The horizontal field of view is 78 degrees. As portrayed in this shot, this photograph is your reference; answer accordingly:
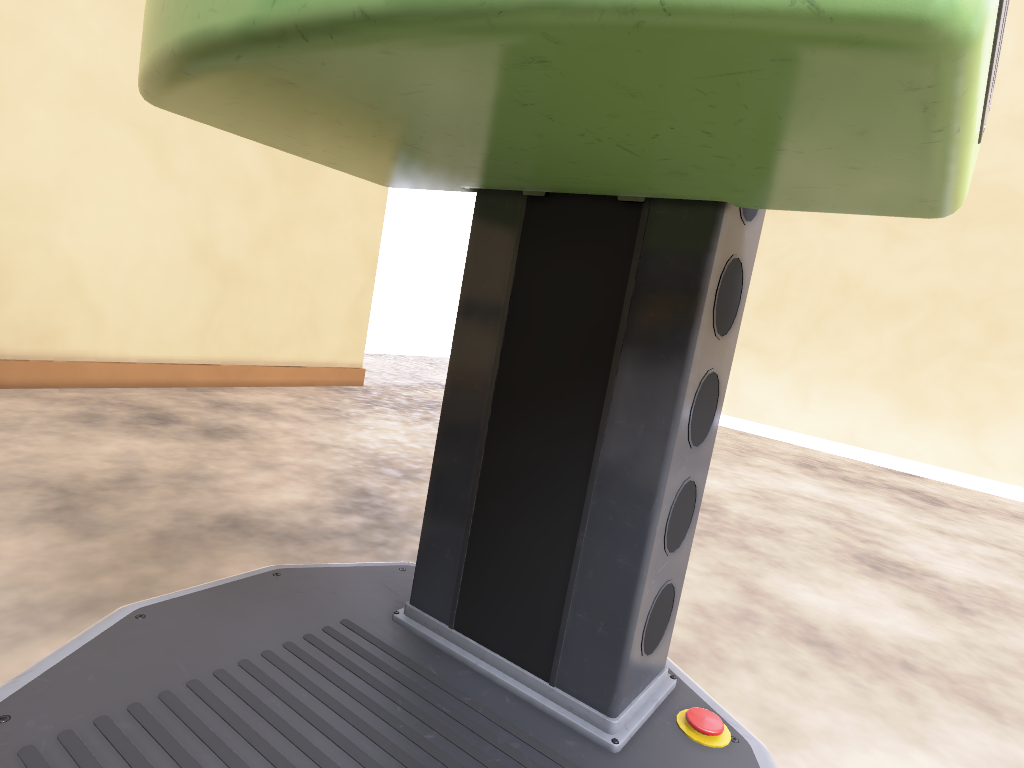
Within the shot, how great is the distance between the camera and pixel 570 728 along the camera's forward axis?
52.6 cm

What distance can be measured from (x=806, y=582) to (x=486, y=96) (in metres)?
1.755

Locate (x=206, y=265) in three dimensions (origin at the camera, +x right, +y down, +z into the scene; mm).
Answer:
(-1325, -514, 2717)

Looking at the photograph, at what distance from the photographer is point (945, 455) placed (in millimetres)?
4452

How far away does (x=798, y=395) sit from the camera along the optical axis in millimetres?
4996

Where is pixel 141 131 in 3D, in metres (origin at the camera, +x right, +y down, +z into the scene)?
(-1.420, -0.968, 2.401)

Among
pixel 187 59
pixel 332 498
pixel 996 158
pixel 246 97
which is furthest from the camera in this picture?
pixel 996 158

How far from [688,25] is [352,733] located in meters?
0.502

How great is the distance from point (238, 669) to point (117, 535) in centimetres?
94.8

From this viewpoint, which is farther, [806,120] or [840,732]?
[840,732]

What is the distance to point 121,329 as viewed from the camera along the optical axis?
8.186ft

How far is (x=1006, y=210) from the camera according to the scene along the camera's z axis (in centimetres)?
425.4

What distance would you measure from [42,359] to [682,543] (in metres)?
2.567

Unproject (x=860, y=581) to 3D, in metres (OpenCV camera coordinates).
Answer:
(0.998, 0.565, 1.794)

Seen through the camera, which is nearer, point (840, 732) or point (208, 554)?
point (840, 732)

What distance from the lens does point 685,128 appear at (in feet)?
1.017

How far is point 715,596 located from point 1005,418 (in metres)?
3.986

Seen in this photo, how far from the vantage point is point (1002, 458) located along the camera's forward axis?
168.14 inches

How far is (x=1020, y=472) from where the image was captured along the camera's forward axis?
421.7 centimetres

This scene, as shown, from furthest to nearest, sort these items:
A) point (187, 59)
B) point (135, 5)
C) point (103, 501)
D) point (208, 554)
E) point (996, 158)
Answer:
1. point (996, 158)
2. point (135, 5)
3. point (103, 501)
4. point (208, 554)
5. point (187, 59)

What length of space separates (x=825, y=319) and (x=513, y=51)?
5.249 m

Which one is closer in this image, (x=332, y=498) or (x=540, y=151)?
(x=540, y=151)

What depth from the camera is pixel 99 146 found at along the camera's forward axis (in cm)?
230.1
